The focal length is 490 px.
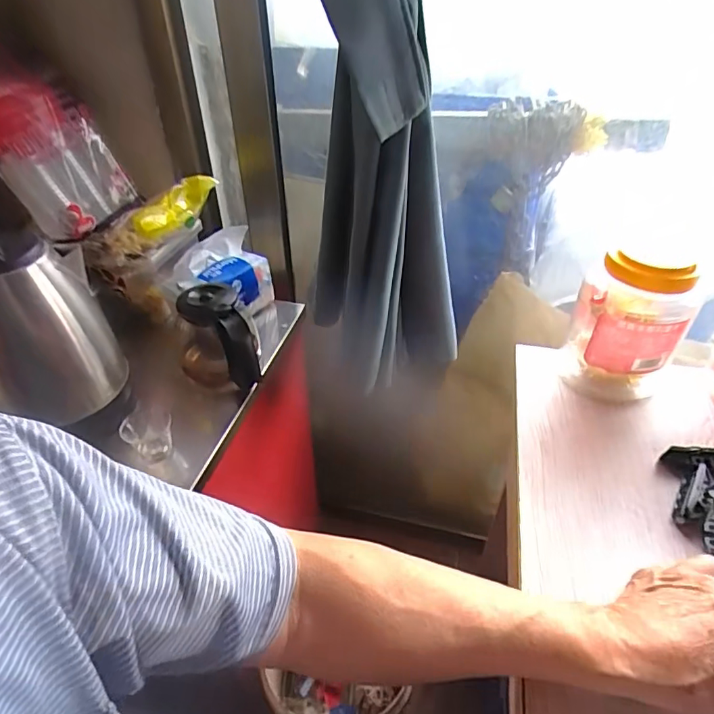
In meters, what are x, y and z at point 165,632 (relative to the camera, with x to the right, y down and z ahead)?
(-0.102, 0.147, 0.264)

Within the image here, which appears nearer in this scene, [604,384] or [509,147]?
[604,384]

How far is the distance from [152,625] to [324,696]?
866 mm

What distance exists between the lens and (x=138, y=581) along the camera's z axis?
0.25m

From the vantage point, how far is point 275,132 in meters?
0.73

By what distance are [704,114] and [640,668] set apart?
114.0 cm

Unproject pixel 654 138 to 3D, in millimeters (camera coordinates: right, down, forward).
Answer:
(495, -362, 820)

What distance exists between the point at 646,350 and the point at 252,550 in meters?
0.44

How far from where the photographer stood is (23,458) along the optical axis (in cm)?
22.3

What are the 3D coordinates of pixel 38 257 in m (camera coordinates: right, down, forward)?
(-0.329, -0.102, 0.509)

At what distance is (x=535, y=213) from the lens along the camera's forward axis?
945mm

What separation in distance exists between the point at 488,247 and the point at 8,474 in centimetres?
77.8

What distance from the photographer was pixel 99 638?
0.24 m

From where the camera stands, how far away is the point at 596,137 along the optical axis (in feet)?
2.60

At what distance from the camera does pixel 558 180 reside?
0.87 m

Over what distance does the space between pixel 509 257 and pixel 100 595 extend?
0.99 m

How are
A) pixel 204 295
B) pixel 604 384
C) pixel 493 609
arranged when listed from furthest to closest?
pixel 204 295 → pixel 604 384 → pixel 493 609

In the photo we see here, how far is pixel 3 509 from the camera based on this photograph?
8.15 inches

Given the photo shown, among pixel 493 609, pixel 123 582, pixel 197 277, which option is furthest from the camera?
pixel 197 277

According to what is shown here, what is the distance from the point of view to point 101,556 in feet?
0.77

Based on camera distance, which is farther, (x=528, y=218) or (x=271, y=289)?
(x=528, y=218)

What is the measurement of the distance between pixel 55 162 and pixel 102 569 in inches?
25.99

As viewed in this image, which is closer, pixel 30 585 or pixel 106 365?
pixel 30 585
